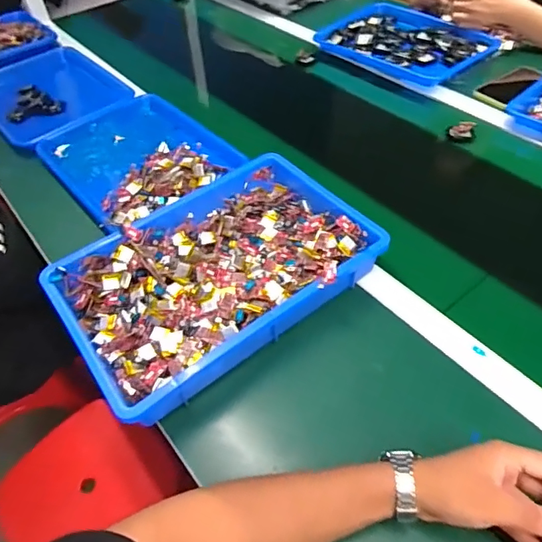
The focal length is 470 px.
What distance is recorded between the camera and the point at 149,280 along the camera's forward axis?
575mm

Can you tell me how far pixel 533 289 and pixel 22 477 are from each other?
1192mm

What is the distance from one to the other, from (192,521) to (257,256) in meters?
0.33

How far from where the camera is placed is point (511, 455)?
38.2 cm

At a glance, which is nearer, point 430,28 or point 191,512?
point 191,512

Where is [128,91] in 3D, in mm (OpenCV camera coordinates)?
(-282, -354, 924)

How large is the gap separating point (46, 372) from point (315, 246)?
0.59 m

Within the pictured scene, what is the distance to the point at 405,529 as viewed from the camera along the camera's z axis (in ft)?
1.36

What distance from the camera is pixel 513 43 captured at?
94.5cm

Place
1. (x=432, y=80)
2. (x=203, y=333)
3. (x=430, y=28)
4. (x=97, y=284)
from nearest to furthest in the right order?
(x=203, y=333)
(x=97, y=284)
(x=432, y=80)
(x=430, y=28)

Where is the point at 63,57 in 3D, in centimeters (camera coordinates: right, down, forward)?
(-46.4, -47.7, 104.3)

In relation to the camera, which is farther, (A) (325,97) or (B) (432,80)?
(A) (325,97)

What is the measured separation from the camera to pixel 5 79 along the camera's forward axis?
1.01 m

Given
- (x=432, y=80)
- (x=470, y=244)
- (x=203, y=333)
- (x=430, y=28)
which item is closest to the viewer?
(x=203, y=333)

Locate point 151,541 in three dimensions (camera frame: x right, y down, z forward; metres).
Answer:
(-0.094, 0.214, 0.370)

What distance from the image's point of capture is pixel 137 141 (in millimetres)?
846

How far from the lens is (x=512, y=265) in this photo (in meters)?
1.23

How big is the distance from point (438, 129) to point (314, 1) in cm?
58.2

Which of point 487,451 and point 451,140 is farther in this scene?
point 451,140

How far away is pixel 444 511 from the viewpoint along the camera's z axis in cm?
36.7

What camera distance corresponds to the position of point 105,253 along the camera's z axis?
0.60 metres

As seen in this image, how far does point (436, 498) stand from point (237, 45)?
1.24 metres

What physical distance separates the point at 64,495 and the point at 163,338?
41.6 cm
